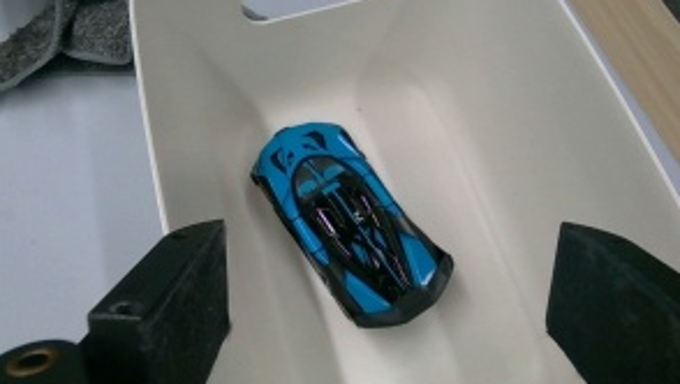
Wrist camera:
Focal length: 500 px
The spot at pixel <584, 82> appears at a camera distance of 22.7 centimeters.
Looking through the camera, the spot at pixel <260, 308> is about 31.7 centimeters away.
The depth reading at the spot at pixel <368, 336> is 31.0 centimeters.
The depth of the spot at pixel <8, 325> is 31.3 centimeters.
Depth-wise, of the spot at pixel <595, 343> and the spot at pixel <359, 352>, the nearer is the spot at pixel <595, 343>.
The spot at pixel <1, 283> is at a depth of 32.4 centimeters.
